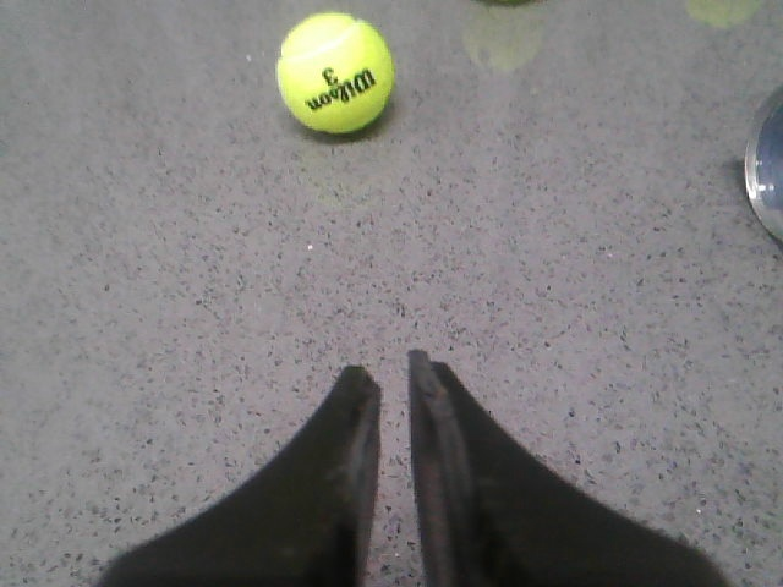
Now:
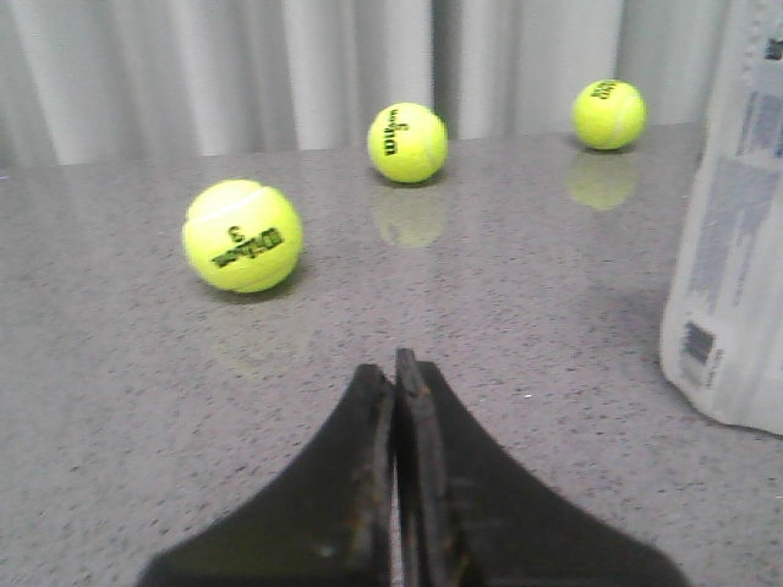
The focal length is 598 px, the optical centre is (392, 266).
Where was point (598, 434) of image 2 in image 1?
[678, 299]
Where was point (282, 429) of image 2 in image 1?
[376, 276]
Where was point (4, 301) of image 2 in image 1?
[113, 131]
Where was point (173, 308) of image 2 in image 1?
[268, 146]
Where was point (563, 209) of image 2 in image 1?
[678, 37]
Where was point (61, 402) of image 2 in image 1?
[181, 237]
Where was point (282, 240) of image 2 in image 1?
[374, 82]
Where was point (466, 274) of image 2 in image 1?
[561, 117]
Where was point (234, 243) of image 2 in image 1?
[327, 87]
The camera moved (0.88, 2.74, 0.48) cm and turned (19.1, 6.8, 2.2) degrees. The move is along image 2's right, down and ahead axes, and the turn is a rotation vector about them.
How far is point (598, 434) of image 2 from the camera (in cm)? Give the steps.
Same point in image 1: (678, 299)
Lens distortion: small
With the camera's turn undone = (678, 299) rotated by (-19.1, -6.8, -2.2) degrees = (617, 493)
Parallax in y = 493 - 434 = 59 px
Pixels from centre = 493 - 266 = 227 px
Depth = (focal length * move down - pixels from centre * move ahead) / parallax = (598 * 2.74 - 227 * 0.48) / 59 = (1638.52 - 108.96) / 59 = 1529.56 / 59 = 25.9 cm
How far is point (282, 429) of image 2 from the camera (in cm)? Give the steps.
Same point in image 1: (376, 276)
Lens distortion: small
With the camera's turn undone = (376, 276) rotated by (-19.1, -6.8, -2.2) degrees = (305, 488)
Parallax in y = 488 - 429 = 59 px
Pixels from centre = 488 - 266 = 222 px
Depth = (focal length * move down - pixels from centre * move ahead) / parallax = (598 * 2.74 - 222 * 0.48) / 59 = (1638.52 - 106.56) / 59 = 1531.96 / 59 = 26.0 cm
